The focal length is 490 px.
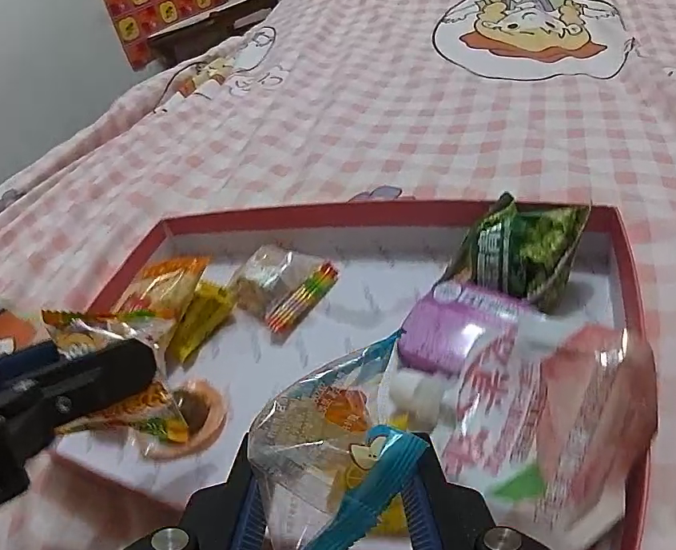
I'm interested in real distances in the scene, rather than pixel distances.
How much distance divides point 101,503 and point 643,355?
0.236m

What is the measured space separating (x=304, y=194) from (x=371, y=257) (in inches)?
4.03

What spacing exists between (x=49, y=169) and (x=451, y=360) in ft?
2.024

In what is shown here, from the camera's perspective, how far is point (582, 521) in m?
0.106

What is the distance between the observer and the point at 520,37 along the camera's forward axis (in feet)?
1.809

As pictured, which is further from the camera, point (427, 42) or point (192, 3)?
point (192, 3)

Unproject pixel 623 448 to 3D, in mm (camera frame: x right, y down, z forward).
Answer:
(81, 47, 115)

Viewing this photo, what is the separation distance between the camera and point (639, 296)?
0.164 m

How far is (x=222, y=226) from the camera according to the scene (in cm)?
30.2

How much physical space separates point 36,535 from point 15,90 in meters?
1.796

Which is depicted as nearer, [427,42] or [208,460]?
[208,460]

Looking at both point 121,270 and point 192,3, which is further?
point 192,3

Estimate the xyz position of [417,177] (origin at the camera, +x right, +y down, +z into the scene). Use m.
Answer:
(0.056, -0.069, 0.340)

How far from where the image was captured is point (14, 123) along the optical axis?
1.446 meters

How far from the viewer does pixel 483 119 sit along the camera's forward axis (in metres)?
0.400

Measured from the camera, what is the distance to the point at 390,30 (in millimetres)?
629

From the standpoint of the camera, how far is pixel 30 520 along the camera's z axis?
0.202m

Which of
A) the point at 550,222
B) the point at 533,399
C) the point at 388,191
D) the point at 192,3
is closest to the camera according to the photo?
the point at 533,399

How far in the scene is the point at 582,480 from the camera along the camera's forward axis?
0.111 meters

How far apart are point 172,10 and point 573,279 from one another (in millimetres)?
2449

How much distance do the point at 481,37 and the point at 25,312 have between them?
1.954 ft

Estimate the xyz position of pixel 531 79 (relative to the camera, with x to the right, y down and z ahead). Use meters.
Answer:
(0.197, -0.205, 0.452)

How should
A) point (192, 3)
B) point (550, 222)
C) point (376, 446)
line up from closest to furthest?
1. point (376, 446)
2. point (550, 222)
3. point (192, 3)
